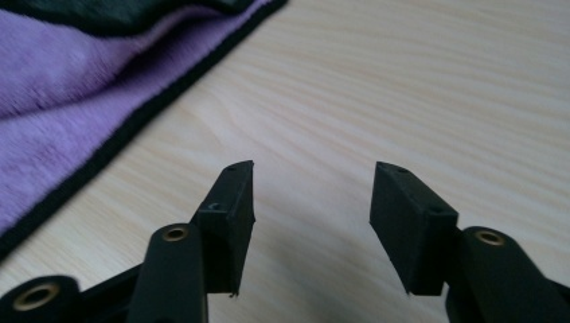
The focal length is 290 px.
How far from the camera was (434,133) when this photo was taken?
0.149 m

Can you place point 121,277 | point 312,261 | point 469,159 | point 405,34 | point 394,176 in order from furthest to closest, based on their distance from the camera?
point 405,34, point 469,159, point 312,261, point 394,176, point 121,277

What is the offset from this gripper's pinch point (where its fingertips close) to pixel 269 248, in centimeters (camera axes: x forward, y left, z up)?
(0.9, 1.5, -3.0)

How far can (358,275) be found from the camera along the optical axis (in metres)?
0.115

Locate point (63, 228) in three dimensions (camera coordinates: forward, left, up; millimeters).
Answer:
(130, 99, -30)

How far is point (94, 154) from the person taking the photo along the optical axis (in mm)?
145

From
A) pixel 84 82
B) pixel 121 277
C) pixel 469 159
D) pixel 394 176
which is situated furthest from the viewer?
pixel 84 82

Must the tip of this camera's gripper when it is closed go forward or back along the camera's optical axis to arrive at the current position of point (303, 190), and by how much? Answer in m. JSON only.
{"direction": "forward", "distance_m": 0.023}

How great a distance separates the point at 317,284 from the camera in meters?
0.113

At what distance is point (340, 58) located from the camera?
18.2 centimetres

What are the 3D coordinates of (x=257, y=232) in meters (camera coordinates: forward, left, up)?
(0.125, 0.012, -0.030)

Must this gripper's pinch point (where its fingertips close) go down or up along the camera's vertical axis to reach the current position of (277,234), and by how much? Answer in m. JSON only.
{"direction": "down", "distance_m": 0.025}

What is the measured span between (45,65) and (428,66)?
0.236m

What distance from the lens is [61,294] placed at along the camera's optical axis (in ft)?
0.171

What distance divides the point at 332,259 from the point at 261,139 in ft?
0.225

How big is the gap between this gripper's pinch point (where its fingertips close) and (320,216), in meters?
0.025

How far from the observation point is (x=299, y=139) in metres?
0.151

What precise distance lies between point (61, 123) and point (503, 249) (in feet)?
0.641

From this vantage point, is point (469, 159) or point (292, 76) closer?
point (469, 159)

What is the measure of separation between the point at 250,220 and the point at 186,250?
0.036 meters

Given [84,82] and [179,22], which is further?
[179,22]

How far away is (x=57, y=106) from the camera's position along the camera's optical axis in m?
0.163

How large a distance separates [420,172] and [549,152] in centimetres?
6.5

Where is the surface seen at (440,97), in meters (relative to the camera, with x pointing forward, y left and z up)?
(0.162, -0.087, 0.035)

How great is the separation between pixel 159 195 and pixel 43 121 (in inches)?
3.29

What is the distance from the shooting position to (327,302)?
0.110m
